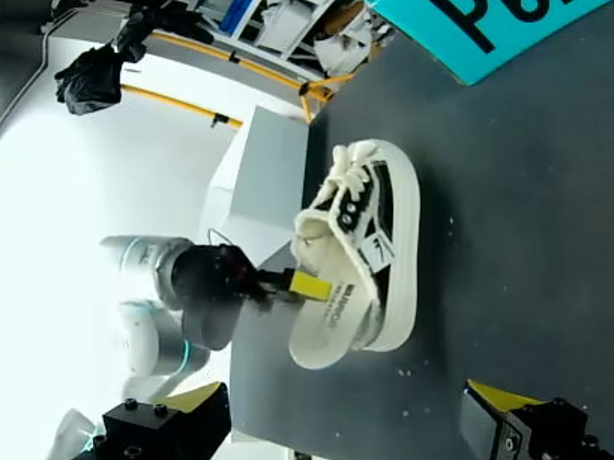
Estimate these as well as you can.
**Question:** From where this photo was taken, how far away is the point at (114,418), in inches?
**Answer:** About 2.4 in from the camera.

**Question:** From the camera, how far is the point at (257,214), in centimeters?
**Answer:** That's 57.4 cm.

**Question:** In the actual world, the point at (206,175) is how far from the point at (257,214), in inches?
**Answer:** About 58.4 in, straight-line.

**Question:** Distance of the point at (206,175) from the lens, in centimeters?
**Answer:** About 191.5 cm.

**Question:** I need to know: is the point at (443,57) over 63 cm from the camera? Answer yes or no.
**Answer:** No

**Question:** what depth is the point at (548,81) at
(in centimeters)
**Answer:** Estimated at 22.1 cm.

